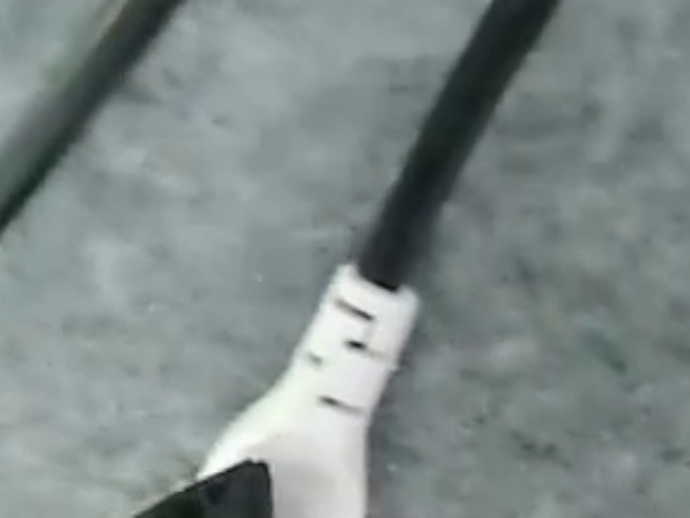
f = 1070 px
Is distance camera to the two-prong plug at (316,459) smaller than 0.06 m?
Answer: No
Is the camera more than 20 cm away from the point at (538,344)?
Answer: No
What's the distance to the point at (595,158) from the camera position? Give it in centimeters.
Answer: I'd estimate 11.4 cm.
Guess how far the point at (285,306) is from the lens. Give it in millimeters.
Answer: That's 120 mm.
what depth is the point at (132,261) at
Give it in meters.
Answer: Maybe 0.119 m.
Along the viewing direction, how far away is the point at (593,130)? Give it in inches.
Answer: 4.5 in or so.
